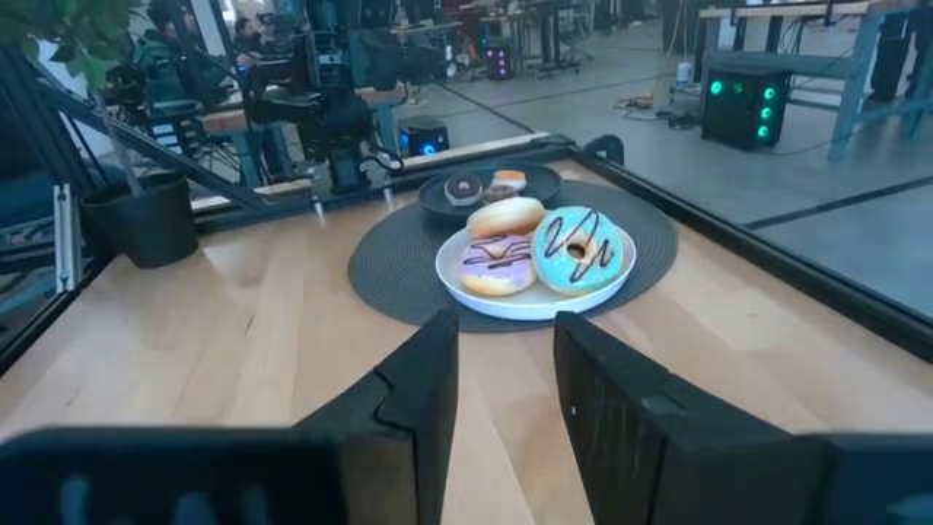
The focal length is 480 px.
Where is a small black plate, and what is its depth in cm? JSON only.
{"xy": [543, 180], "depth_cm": 65.1}
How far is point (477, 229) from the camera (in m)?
0.488
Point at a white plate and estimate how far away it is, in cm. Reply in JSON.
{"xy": [535, 305], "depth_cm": 39.3}
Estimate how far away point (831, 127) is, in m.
3.411
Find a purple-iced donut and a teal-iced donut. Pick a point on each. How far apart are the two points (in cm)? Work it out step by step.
Purple-iced donut: at (497, 269), depth: about 43.2 cm
Teal-iced donut: at (578, 239), depth: about 42.0 cm
Difference across the image: about 7.5 cm
Depth difference = 43.2 - 42.0 = 1.2 cm
Total distance = sqrt(difference across the image^2 + depth difference^2) = sqrt(7.5^2 + 1.2^2) = 7.6 cm
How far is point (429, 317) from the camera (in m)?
0.433
